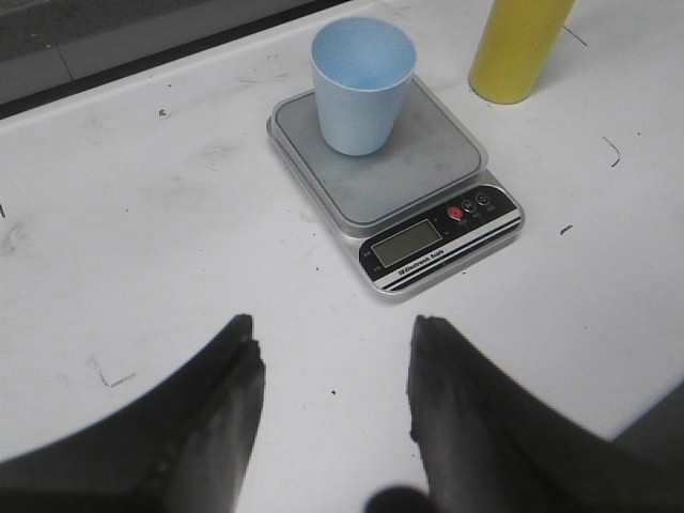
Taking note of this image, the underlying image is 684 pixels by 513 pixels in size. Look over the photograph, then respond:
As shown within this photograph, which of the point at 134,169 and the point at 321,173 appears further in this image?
the point at 134,169

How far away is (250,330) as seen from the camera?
0.408ft

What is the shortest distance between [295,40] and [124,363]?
363 millimetres

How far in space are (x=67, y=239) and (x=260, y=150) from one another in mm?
172

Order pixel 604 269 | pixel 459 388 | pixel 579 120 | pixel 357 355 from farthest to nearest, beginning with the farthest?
pixel 579 120 → pixel 604 269 → pixel 357 355 → pixel 459 388

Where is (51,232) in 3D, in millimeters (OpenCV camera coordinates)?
(-229, 0, 416)

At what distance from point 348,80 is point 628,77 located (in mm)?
322

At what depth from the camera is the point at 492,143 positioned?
1.617 feet

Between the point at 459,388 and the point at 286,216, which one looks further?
the point at 286,216

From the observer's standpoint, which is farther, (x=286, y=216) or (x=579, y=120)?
(x=579, y=120)

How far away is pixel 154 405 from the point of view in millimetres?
80

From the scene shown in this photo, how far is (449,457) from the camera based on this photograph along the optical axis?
0.095 m

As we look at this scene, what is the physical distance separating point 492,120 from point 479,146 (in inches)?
3.23

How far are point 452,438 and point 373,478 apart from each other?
269 millimetres

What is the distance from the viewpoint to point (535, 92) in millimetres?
532

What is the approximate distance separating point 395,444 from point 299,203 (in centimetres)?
20.3

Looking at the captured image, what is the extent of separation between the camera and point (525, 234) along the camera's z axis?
1.445 feet

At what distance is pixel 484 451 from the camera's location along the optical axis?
81mm

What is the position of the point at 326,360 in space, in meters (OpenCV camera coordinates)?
(-0.012, 0.091, 0.374)

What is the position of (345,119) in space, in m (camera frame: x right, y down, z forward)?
(0.002, -0.082, 0.378)

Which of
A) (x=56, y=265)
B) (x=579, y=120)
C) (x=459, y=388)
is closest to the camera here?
(x=459, y=388)

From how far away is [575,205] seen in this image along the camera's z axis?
460 mm

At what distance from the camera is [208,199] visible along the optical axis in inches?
17.34
